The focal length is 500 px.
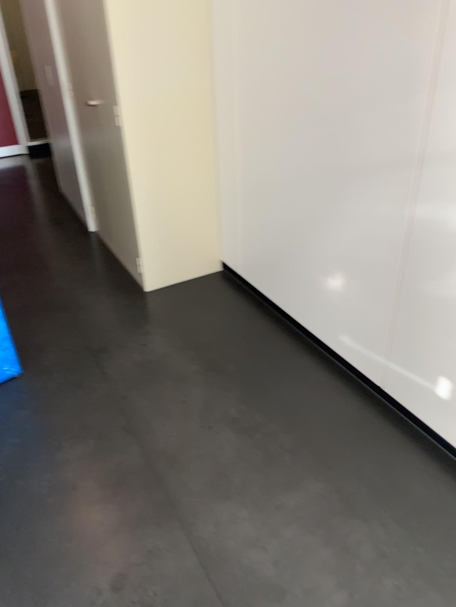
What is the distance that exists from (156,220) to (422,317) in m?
1.54

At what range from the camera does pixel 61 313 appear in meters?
2.70

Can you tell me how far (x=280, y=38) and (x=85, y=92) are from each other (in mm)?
1357

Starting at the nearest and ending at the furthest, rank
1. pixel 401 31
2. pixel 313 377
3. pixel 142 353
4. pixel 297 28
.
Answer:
pixel 401 31
pixel 297 28
pixel 313 377
pixel 142 353

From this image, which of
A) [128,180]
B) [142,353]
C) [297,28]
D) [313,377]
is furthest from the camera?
[128,180]

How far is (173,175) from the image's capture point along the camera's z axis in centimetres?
265

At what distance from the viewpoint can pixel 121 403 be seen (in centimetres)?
211

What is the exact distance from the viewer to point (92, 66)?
8.63ft

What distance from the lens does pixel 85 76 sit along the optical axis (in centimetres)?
277

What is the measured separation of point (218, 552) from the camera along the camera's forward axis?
1.52 m

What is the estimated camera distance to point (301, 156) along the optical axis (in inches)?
81.7

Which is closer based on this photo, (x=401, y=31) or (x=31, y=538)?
(x=401, y=31)

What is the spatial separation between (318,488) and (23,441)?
1119 mm

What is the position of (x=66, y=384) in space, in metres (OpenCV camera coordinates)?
(-0.71, 0.36, 2.21)

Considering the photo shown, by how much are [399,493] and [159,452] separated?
852 millimetres

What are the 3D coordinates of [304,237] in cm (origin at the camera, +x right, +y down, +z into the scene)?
(33, -29, 222)

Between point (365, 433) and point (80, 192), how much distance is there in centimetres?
265

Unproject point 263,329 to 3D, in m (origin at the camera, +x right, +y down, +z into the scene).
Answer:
(0.17, 0.14, 2.53)

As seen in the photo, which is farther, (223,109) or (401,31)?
(223,109)

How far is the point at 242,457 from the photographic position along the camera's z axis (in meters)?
1.84

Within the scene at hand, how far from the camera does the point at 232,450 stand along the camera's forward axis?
1.87 metres

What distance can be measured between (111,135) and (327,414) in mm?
1734

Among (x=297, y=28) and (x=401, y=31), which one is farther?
(x=297, y=28)
